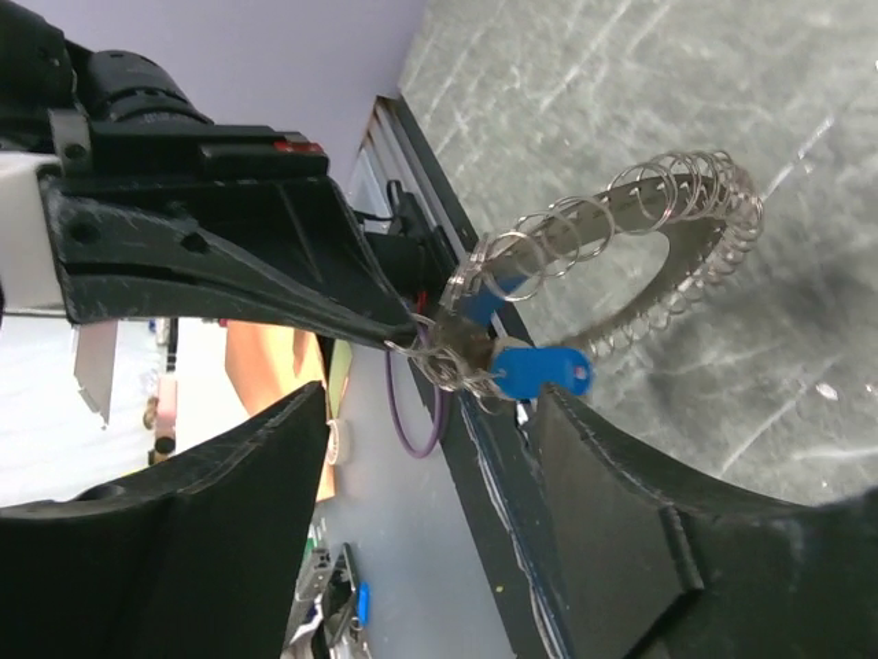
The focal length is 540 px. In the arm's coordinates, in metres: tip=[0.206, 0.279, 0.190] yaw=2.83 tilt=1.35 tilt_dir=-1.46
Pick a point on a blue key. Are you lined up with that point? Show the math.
Blue key: pixel (541, 371)
Going straight down, the gripper lands at: (800, 412)
Error right in the image ≈ -0.043 m
Error up in the image ≈ 0.016 m
Image right, in the arm's axes = (cos(yaw), sin(yaw)) = (cos(2.83), sin(2.83)) = (-0.952, 0.307)
Image up, in the arm's axes = (-sin(yaw), cos(yaw)) = (-0.307, -0.952)
Move = error right × image right + error up × image up = -0.043 × (-0.952, 0.307) + 0.016 × (-0.307, -0.952) = (0.036, -0.028) m
Target = tip + move = (0.206, 0.279) + (0.036, -0.028) = (0.242, 0.251) m
Distance to move = √(0.036² + (-0.028)²) = 0.046 m
Lined up (within 0.02 m)? 0.046 ≥ 0.02, so no
